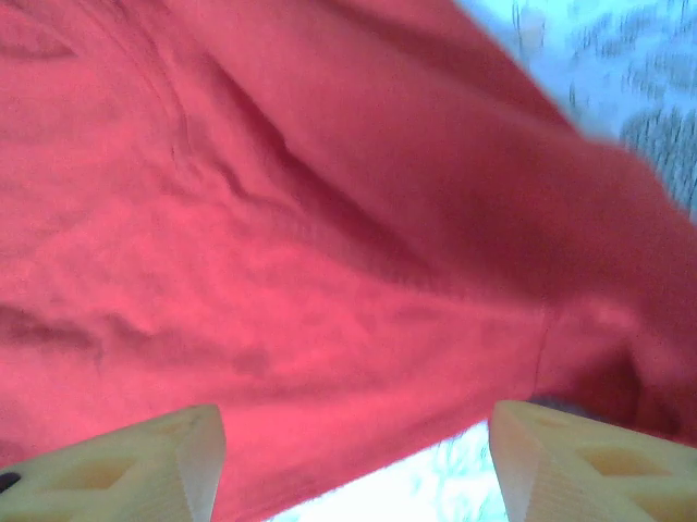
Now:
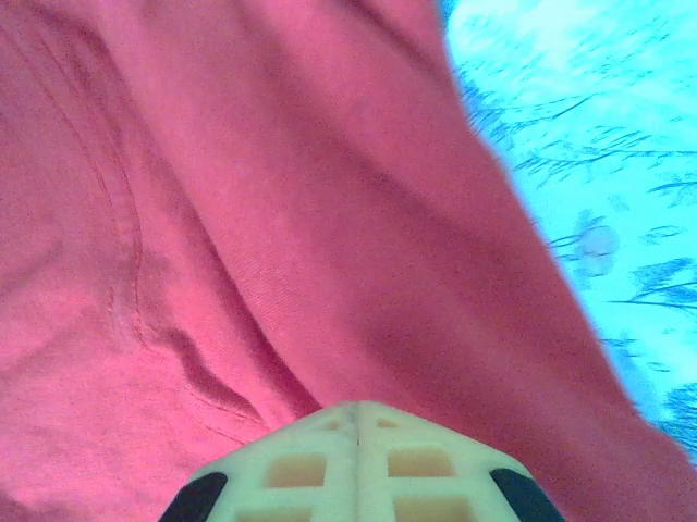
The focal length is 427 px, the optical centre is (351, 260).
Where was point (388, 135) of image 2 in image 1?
out of view
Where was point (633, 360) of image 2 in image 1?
[582, 108]
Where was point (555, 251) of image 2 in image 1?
[497, 41]
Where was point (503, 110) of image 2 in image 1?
out of view
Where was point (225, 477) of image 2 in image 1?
on the gripper
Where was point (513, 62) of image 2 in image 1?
out of view
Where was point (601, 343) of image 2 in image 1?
[551, 100]
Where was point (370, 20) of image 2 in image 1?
out of view
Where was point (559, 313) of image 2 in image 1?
[508, 83]
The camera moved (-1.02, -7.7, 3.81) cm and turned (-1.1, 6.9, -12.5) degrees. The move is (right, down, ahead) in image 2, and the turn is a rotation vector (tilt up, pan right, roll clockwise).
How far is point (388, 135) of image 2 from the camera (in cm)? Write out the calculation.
Same point in image 1: out of view, so can't triangulate
Depth ≈ 13.7 cm
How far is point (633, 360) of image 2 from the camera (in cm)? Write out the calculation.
Same point in image 1: (582, 108)
Lens distortion: small
Corrected for the turn = (582, 108) rotated by (1.1, -6.9, 12.5) degrees = (547, 154)
Shift in y = 154 - 360 = -206 px
Pixels from centre = 154 - 260 = -106 px
Depth = (focal length × move down - pixels from centre × move ahead) / shift = (427 × (-7.7) - (-106) × 3.81) / (-206) = (-3287.9 - (-403.86)) / (-206) = -2884.04 / (-206) = 14.0 cm
